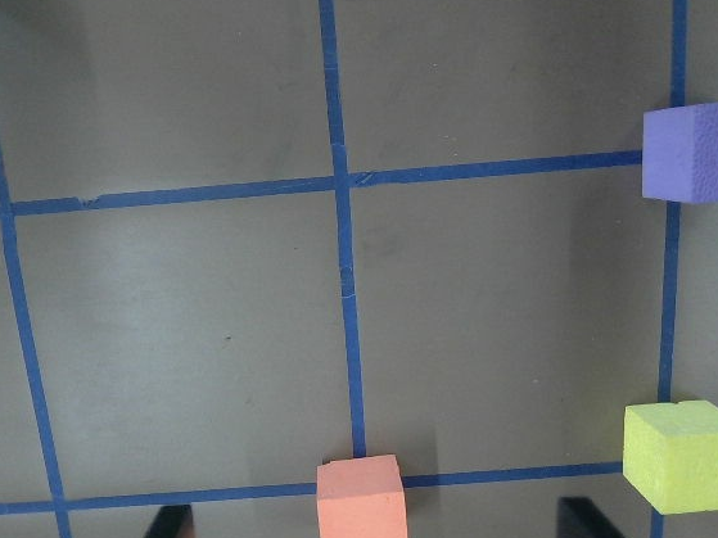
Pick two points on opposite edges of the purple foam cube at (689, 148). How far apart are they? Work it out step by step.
Actual size: about 5.8 cm
Edges: (689, 107), (689, 202)
Size in the image = 202 - 107 = 95 px
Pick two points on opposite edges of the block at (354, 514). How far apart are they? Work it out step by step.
Actual size: about 6.0 cm
Edges: (319, 518), (405, 510)
Size in the image = sqrt((405 - 319)^2 + (518 - 510)^2) = 86 px
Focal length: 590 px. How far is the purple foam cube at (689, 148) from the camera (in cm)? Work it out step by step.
Distance from the camera = focal length * actual size / size in the image = 590 * 5.8 / 95 = 36.0 cm
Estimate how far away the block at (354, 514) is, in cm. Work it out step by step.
Distance from the camera = focal length * actual size / size in the image = 590 * 6.0 / 86 = 41.2 cm
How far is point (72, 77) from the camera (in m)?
0.41
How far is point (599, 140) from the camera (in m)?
0.42
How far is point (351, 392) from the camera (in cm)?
46.0
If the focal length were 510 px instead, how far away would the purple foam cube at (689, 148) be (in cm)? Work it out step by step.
Distance from the camera = focal length * actual size / size in the image = 510 * 5.8 / 95 = 31.1 cm
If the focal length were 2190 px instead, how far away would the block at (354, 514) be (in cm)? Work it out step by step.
Distance from the camera = focal length * actual size / size in the image = 2190 * 6.0 / 86 = 152.8 cm
